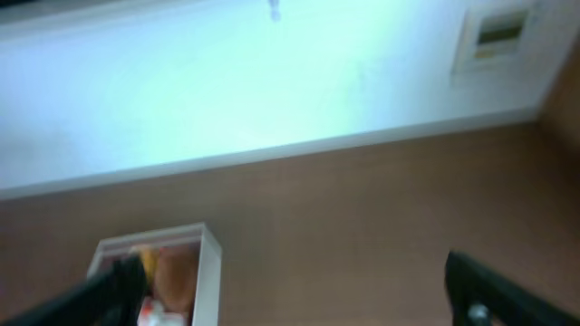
### Is point (270, 186) further back in the scene than point (358, 14)? True or false?
true

### Give the depth of point (427, 240) relative to the camera. Use mm.
approx. 519 millimetres

### Which one's nearer, point (72, 110) or point (82, 40)?
point (82, 40)

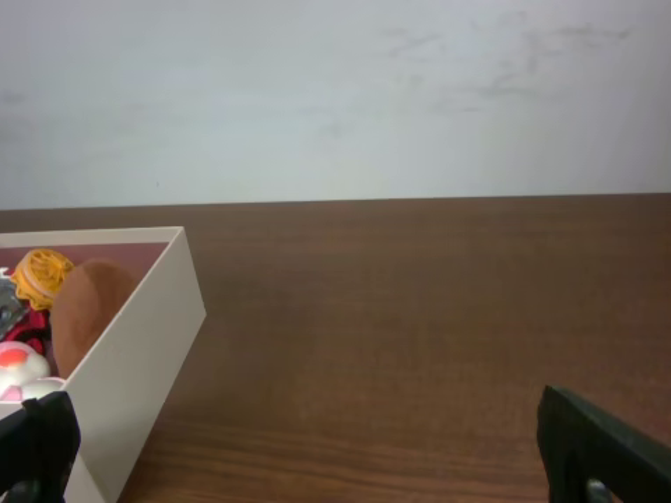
### Is point (259, 295) further back in the scene than point (73, 169)? True or false?
false

### Give the depth of point (6, 150) relative to the camera. Use mm.
approx. 639 millimetres

### Which one's nearer, point (628, 77) or point (420, 275)?
point (420, 275)

